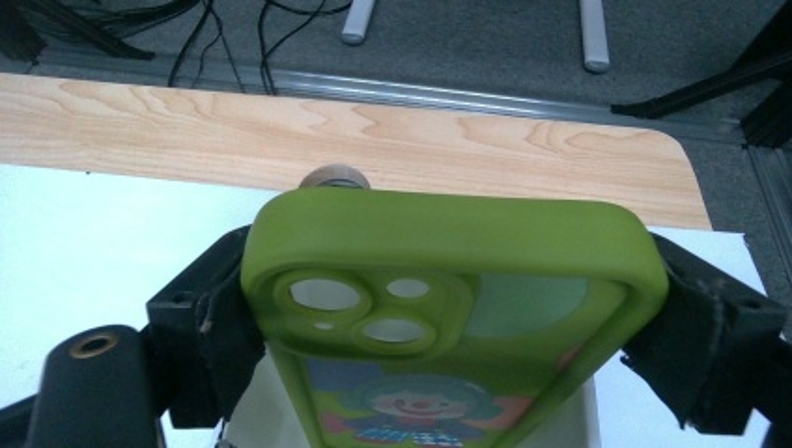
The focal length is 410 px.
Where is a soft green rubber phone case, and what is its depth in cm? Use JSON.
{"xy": [447, 305], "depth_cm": 7.4}
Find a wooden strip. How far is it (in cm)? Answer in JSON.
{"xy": [245, 140], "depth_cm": 29.4}
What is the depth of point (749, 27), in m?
1.324
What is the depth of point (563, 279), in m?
0.068
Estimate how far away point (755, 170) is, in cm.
105.8
